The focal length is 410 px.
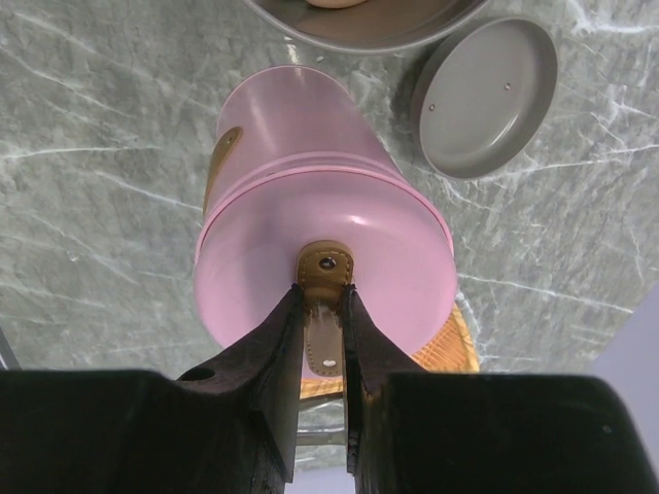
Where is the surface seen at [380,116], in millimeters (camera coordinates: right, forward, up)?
(32, 299, 94)

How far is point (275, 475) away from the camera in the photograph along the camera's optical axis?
83 millimetres

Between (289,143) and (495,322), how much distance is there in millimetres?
401

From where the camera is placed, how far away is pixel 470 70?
0.921 ft

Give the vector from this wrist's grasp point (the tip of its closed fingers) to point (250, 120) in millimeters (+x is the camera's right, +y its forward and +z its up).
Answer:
(-37, 51, 80)

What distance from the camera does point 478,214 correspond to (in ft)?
1.225

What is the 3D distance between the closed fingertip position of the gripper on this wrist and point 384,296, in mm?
23

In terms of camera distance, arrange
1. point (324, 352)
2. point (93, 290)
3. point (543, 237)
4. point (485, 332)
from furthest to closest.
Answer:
point (485, 332)
point (543, 237)
point (93, 290)
point (324, 352)

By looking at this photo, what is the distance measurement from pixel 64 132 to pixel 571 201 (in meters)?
0.424

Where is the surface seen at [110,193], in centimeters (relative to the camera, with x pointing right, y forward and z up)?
(-16.6, 29.5, 3.7)

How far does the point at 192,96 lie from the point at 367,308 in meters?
0.195

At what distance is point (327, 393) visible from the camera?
441mm

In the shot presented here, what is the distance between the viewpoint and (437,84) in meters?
0.279

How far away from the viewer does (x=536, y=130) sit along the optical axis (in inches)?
11.97

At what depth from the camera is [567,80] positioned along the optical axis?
1.015 feet

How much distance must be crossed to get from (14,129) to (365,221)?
256mm

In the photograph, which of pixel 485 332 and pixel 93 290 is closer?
pixel 93 290

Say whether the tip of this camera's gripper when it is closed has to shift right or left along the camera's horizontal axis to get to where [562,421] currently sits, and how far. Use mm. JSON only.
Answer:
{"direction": "right", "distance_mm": 23}

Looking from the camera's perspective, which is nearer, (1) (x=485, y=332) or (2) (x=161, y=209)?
(2) (x=161, y=209)

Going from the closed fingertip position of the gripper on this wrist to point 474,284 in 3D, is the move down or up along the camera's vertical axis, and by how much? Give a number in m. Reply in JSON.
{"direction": "down", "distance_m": 0.024}

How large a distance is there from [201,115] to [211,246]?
0.538 feet

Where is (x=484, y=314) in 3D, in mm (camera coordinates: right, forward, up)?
(170, 466, -80)

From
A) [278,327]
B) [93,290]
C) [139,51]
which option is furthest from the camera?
[93,290]

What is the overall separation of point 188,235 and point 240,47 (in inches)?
5.92

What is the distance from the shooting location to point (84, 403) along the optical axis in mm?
32

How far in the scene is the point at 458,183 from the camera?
0.348m

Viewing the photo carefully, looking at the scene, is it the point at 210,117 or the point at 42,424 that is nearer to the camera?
the point at 42,424
